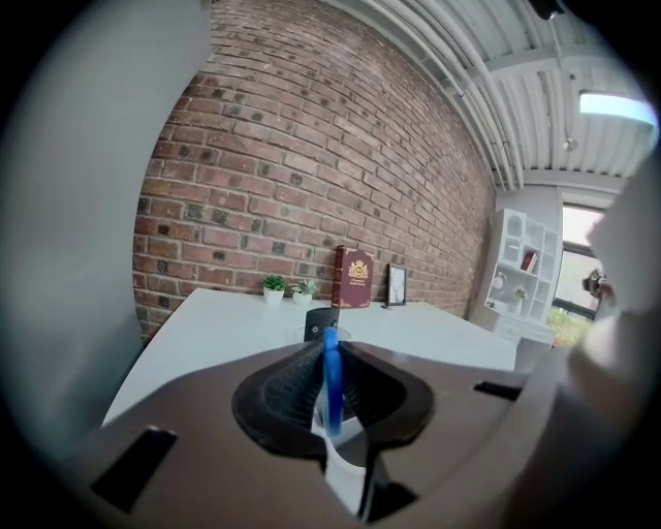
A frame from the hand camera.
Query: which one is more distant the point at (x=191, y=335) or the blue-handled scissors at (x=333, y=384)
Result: the point at (x=191, y=335)
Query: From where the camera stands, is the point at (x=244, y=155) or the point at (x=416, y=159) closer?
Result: the point at (x=244, y=155)
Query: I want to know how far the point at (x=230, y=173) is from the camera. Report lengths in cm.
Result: 39.0 centimetres
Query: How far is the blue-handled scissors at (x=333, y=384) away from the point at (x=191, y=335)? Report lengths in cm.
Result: 31.2 centimetres
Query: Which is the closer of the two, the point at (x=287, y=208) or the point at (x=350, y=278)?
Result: the point at (x=287, y=208)
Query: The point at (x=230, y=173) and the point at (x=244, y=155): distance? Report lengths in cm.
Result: 7.0 centimetres
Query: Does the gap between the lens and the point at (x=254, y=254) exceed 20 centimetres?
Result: yes
